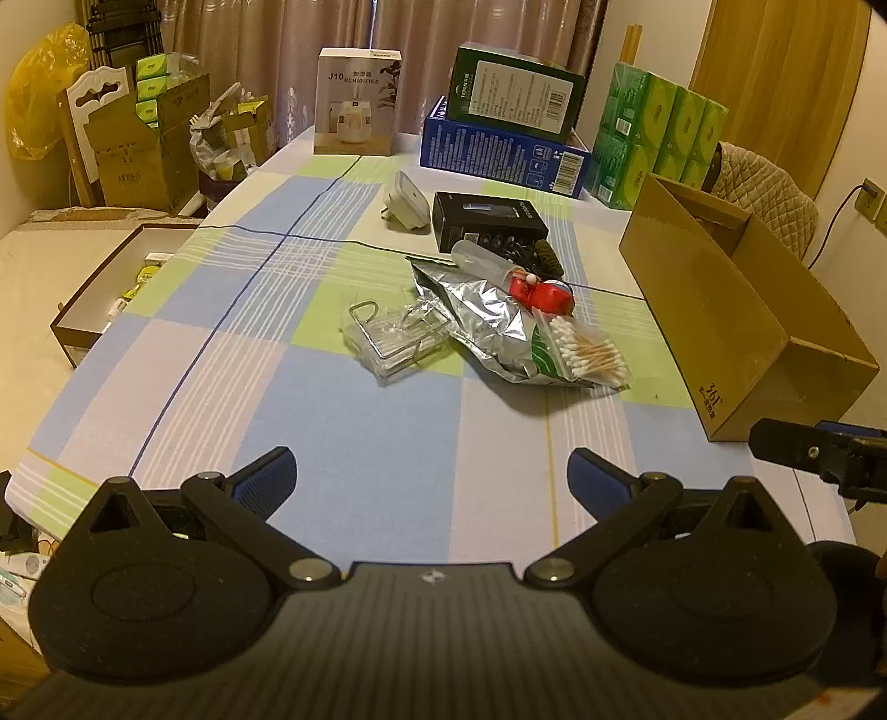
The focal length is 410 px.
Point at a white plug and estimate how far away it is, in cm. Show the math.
Position in the image: (407, 201)
Opposite edges: (386, 186), (421, 227)
Span in the image = sqrt((421 - 386)**2 + (227 - 186)**2) = 54 px
True span ~ 6.4 cm
Distance from the camera = focal length * true span / span in the image = 410 * 6.4 / 54 = 48.6 cm
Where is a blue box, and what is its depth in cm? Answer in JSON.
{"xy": [501, 144], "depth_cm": 60.3}
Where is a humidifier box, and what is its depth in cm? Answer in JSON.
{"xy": [355, 102], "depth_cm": 57.7}
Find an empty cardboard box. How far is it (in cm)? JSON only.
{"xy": [737, 309], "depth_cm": 29.0}
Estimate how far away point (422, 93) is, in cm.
139.2
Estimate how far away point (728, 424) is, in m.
0.298
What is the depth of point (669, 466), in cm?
29.4
